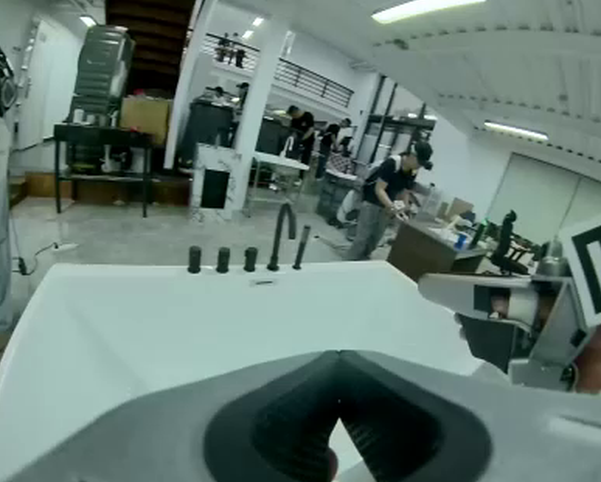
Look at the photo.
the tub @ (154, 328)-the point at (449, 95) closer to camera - the tub @ (154, 328)
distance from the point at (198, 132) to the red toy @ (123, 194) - no red toy in this image
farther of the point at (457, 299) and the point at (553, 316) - the point at (457, 299)
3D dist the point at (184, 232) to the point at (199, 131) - 5 feet
